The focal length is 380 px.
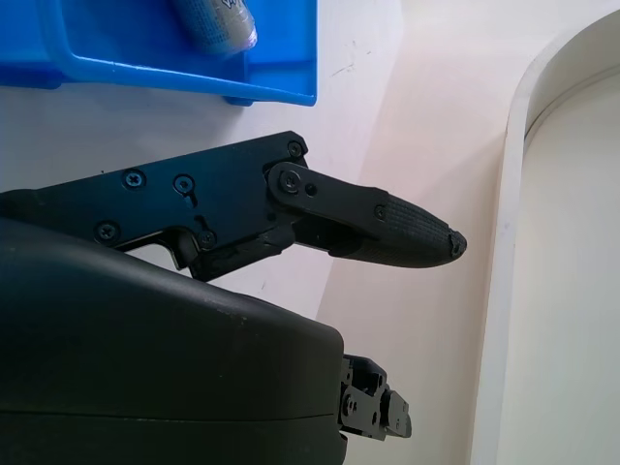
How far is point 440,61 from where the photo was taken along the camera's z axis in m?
1.070

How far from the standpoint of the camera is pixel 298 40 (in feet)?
1.089

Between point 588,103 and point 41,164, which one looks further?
point 588,103

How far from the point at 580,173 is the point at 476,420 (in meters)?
0.621

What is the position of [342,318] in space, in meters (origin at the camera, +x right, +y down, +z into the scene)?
(0.058, 0.202, 0.911)

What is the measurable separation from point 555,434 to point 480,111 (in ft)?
2.449

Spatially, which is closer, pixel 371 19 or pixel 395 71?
pixel 371 19

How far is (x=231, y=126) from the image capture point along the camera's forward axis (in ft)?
1.152

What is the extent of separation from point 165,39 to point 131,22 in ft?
0.088

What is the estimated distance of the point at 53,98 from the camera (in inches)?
8.22

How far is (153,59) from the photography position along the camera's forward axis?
0.257 m

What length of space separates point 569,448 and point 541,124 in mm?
726

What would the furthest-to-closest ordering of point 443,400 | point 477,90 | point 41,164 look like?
1. point 477,90
2. point 443,400
3. point 41,164

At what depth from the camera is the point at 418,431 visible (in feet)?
2.512

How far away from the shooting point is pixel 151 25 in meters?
0.253

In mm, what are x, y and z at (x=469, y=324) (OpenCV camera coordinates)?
(326, 195, 816)

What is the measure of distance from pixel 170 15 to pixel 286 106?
18.7 cm

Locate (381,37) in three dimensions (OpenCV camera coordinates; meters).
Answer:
(0.122, -0.378, 0.730)

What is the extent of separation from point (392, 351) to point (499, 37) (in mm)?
875

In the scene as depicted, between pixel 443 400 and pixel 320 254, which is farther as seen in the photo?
pixel 443 400

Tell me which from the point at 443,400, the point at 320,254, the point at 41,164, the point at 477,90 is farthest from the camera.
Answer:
the point at 477,90

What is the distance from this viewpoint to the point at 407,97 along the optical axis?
1.075 metres

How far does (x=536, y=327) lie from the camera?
0.759m
